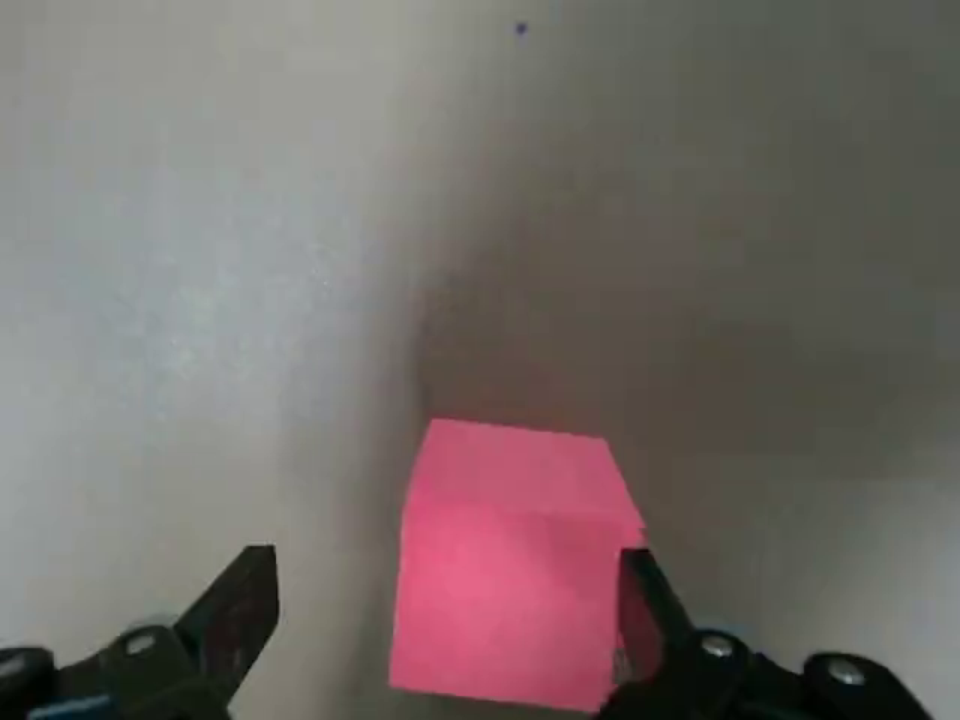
Could you estimate how far the red foam block @ (x=513, y=560) is from the fingertips of the gripper in centimeters?
Answer:
1.8 cm.
